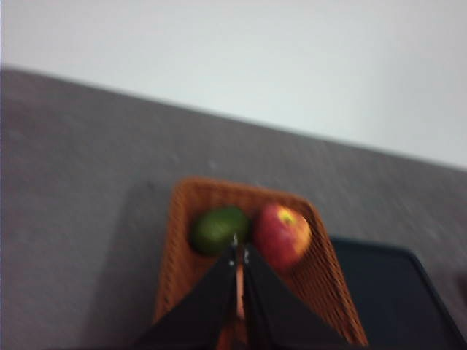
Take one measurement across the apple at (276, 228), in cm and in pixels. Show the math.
Real size ≈ 7.6 cm
Edge pixels: (261, 209), (301, 259)
Size in the image = √((301 - 261)² + (259 - 209)²) = 64 px
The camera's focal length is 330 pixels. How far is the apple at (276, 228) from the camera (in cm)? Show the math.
Depth = focal length × real size / size in the image = 330 × 7.6 / 64 = 39.2 cm
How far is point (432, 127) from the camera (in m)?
0.817
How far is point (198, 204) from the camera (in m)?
0.434
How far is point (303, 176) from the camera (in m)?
0.636
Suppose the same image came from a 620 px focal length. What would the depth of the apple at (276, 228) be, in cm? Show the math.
Depth = focal length × real size / size in the image = 620 × 7.6 / 64 = 73.6 cm
